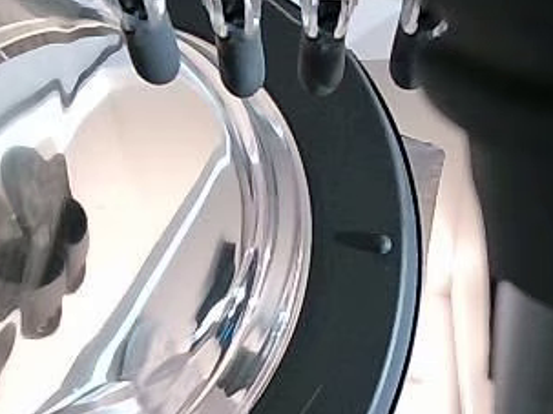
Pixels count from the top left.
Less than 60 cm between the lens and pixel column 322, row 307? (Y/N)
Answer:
Y
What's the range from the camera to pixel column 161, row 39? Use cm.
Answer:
16.1 cm from the camera.
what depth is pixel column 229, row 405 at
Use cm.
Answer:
I'd say 25.6 cm.
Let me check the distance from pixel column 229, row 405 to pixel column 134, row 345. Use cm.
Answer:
I'd say 5.2 cm.
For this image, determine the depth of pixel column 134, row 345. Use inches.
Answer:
I'd estimate 10.2 in.
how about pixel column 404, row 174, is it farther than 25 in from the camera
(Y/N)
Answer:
N
